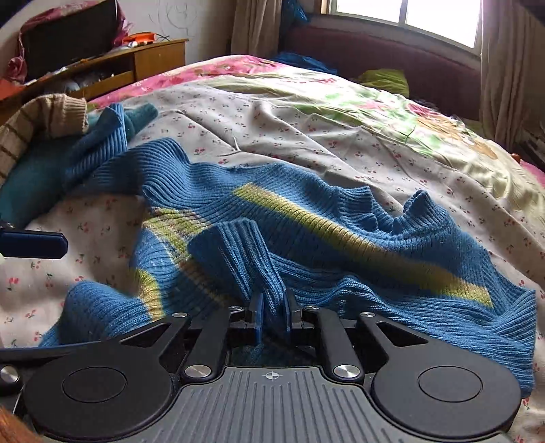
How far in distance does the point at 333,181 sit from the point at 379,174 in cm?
10.6

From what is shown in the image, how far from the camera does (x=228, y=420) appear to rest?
1.55 inches

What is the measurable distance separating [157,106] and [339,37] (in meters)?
1.841

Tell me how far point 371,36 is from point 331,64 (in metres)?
0.423

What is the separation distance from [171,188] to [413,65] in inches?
77.54

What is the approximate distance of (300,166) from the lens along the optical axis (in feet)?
1.018

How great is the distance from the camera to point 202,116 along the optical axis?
0.394m

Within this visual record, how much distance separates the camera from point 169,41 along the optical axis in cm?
104.1

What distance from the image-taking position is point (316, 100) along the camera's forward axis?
547mm

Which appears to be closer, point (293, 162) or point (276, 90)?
point (293, 162)

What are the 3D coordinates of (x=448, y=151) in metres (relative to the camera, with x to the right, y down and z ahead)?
(0.369, -0.178, 0.420)

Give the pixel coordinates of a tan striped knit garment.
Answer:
[51,112]

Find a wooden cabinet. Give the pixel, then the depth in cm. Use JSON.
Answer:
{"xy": [136, 65], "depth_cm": 98.0}

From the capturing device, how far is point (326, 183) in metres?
0.263

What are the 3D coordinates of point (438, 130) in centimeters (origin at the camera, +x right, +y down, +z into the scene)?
(44.9, -28.7, 53.9)

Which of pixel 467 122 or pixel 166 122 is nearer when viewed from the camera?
pixel 166 122

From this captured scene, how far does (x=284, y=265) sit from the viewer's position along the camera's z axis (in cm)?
19.5

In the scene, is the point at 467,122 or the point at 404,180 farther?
the point at 467,122

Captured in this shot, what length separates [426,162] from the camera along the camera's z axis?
0.364m
